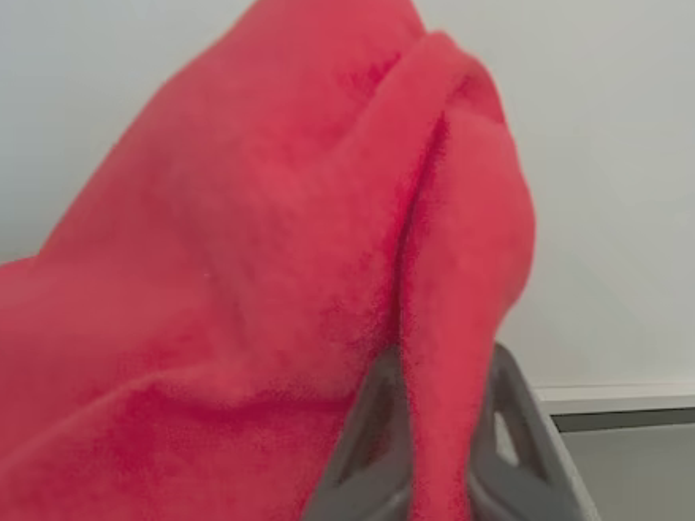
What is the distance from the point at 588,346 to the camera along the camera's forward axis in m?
0.549

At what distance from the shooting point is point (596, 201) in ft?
1.455

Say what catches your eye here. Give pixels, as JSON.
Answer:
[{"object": "garment", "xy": [170, 477]}]

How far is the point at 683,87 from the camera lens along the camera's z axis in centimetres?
40.1

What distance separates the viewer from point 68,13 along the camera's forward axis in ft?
1.098

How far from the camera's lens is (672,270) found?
19.62 inches

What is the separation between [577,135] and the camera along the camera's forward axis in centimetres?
41.1

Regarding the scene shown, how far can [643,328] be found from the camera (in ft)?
1.782

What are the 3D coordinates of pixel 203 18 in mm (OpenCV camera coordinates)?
(-57, -99, 344)

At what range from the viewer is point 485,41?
367mm

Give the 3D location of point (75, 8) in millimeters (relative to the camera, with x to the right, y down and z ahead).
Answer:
(-104, -97, 333)
